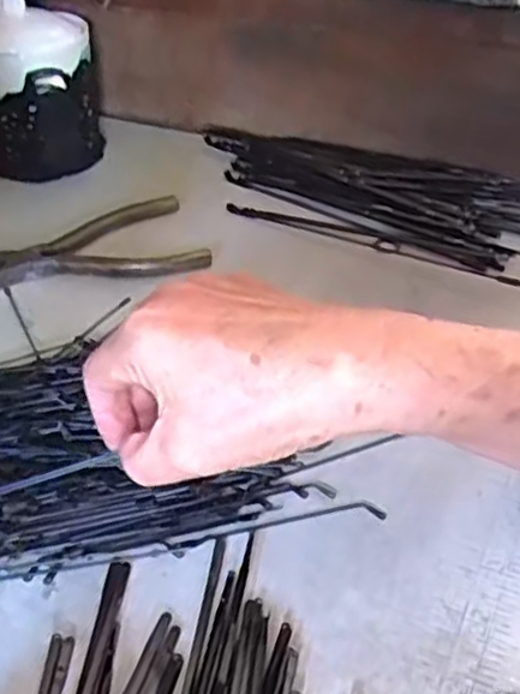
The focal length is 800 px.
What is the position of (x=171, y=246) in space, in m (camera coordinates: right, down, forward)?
(-0.055, -0.062, 0.497)

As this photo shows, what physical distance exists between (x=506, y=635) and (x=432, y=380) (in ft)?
0.32

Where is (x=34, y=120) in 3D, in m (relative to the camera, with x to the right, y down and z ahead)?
(-0.153, -0.153, 0.545)

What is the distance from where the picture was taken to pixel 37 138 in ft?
1.81

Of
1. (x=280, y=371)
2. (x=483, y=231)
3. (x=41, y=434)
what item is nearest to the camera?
(x=280, y=371)

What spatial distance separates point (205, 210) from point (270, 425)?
290 millimetres

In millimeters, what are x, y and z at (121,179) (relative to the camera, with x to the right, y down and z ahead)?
(-100, -121, 581)

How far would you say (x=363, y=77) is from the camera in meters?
0.55

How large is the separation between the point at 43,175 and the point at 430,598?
0.40 meters

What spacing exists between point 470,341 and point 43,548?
7.34 inches

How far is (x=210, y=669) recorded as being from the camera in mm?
282

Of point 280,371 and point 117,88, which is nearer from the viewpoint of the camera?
point 280,371

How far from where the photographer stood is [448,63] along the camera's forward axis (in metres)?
0.53

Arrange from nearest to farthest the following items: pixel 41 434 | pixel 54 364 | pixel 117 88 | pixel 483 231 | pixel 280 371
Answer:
pixel 280 371 < pixel 41 434 < pixel 54 364 < pixel 483 231 < pixel 117 88

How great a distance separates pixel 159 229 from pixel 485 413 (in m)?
0.29

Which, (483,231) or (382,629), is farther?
(483,231)

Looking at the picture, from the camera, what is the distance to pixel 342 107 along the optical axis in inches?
22.39

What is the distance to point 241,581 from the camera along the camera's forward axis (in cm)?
31.1

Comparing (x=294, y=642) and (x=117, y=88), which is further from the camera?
(x=117, y=88)

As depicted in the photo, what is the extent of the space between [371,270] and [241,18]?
22.4 centimetres

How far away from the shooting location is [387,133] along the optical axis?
1.879ft

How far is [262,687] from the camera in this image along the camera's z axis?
27.7cm

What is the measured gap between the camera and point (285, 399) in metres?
0.27
